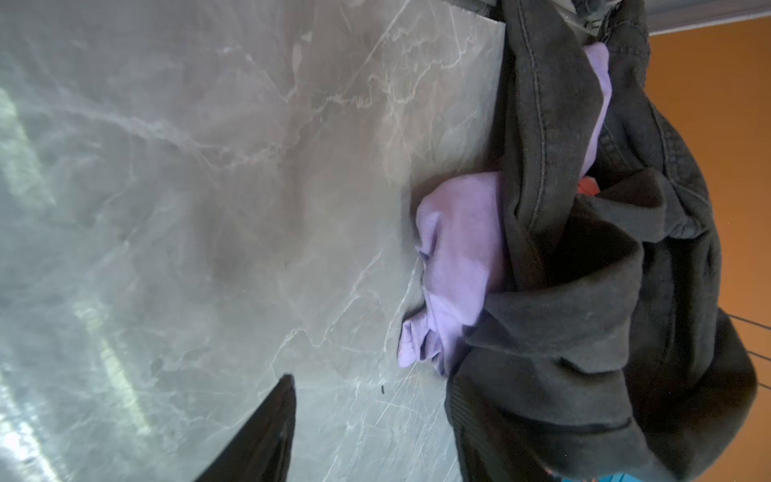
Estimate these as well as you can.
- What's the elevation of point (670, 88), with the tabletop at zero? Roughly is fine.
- 0.04 metres
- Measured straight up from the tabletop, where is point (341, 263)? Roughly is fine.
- 0.00 metres
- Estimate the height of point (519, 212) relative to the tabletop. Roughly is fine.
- 0.05 metres
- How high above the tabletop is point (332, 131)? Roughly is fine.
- 0.00 metres
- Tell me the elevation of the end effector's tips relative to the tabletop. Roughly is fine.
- 0.07 metres
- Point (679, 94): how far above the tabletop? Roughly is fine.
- 0.05 metres
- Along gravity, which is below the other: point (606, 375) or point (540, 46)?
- point (540, 46)
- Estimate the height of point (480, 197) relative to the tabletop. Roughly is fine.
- 0.03 metres
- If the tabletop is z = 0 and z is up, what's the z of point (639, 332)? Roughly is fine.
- 0.11 metres
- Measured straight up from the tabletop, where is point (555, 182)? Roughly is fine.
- 0.06 metres
